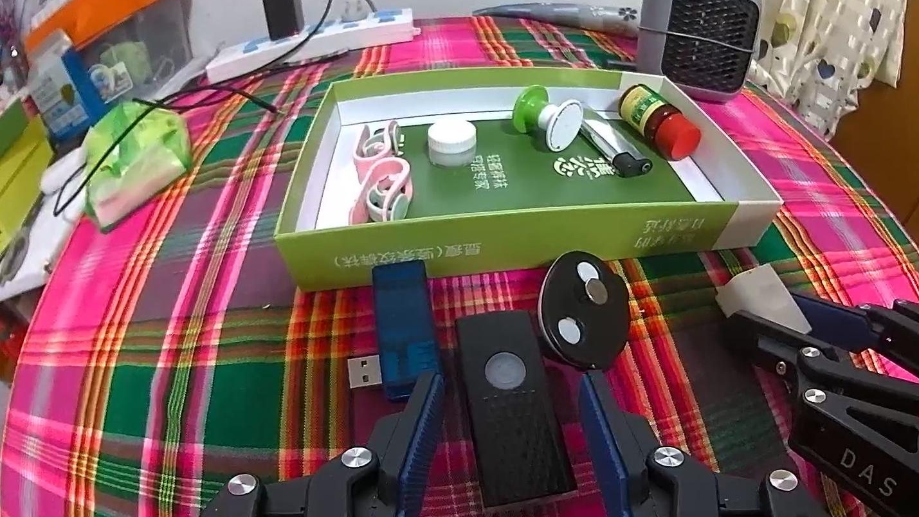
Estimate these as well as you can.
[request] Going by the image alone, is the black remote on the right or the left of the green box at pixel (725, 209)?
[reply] left
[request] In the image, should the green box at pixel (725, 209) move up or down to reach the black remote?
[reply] down
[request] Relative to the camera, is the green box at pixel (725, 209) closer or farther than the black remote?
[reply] farther
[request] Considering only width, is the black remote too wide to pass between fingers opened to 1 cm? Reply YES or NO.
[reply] YES
